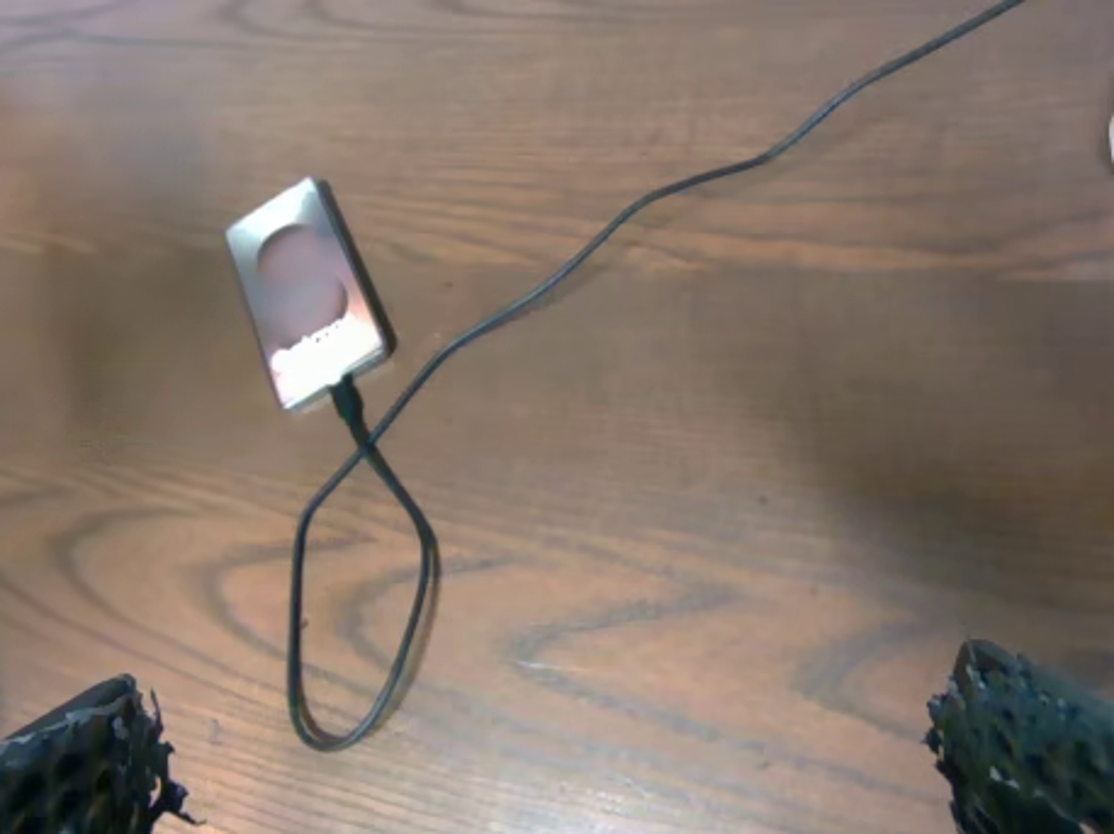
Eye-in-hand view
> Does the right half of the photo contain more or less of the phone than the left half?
less
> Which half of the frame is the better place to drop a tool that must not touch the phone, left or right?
right
